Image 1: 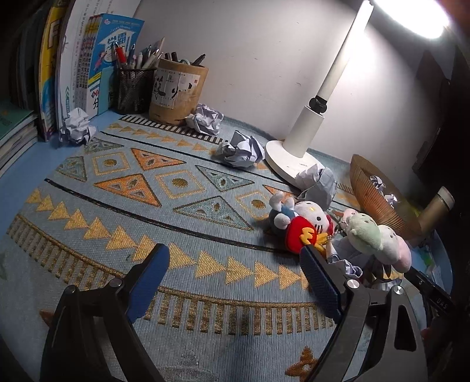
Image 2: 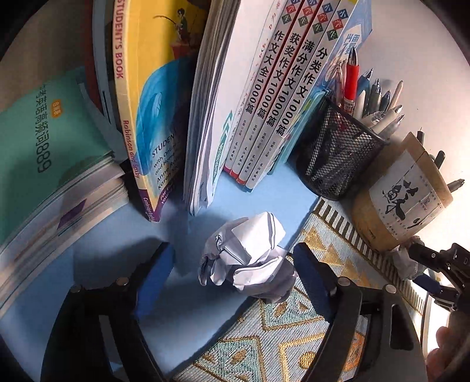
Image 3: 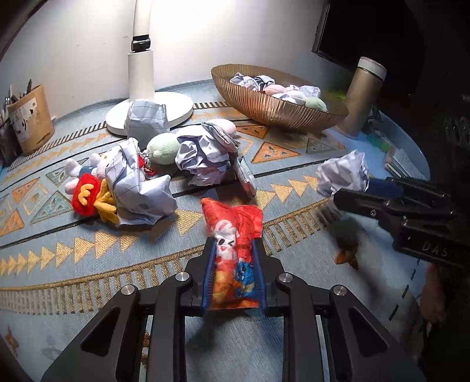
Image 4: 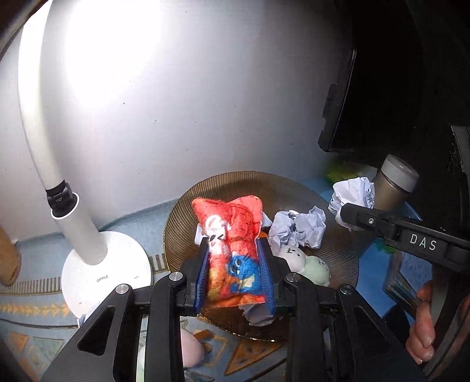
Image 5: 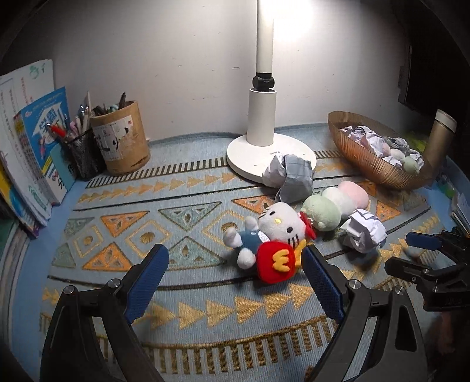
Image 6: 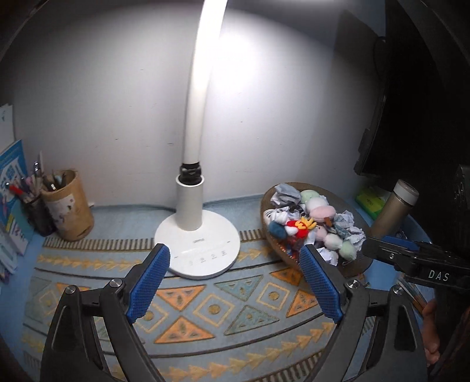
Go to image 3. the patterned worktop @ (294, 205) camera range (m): 0.184
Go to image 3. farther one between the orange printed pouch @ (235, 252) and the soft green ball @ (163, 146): soft green ball
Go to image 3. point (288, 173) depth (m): 0.217
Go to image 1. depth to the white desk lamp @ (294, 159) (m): 0.331
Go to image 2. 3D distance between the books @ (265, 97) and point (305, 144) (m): 0.111
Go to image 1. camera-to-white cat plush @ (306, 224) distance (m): 0.174
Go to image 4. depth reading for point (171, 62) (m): 0.166
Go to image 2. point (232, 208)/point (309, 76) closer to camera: point (309, 76)
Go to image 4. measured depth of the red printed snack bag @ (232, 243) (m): 0.115
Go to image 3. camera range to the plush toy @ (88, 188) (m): 0.119
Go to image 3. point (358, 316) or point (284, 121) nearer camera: point (358, 316)
